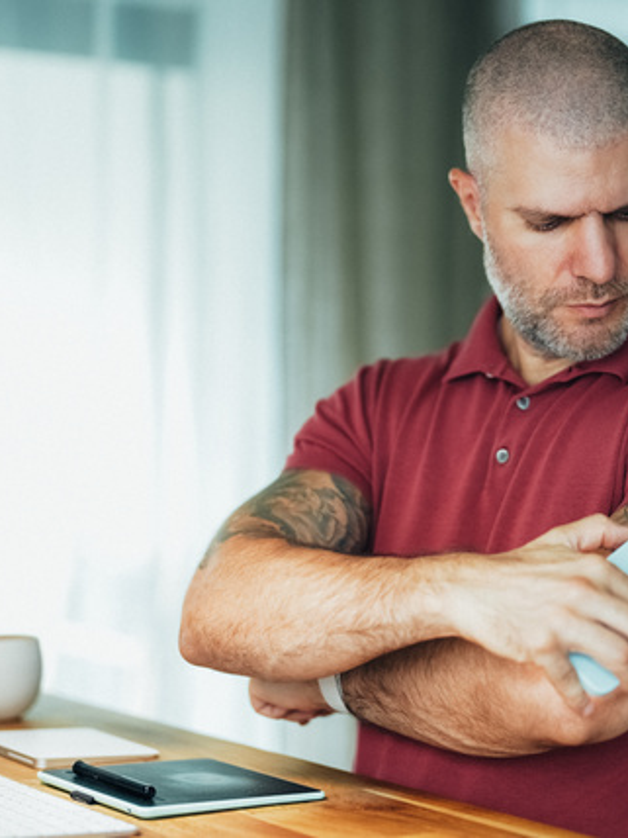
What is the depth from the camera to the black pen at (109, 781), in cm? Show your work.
Opposite edges: (71, 766), (156, 795)
True span across the line of sight ≈ 7.4 cm
Span in pixels = sqrt((156 - 71)^2 + (795 - 766)^2) = 90 px
Focal length ≈ 1430 px
Depth = focal length * true span / span in pixels = 1430 * 7.4 / 90 = 117.6 cm
